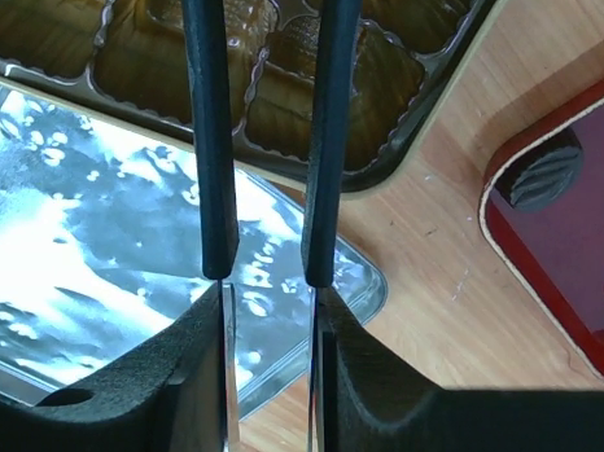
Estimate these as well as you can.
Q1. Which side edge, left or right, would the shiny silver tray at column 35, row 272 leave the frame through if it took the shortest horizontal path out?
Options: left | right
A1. left

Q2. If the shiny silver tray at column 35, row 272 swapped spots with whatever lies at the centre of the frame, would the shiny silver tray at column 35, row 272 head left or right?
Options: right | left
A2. right

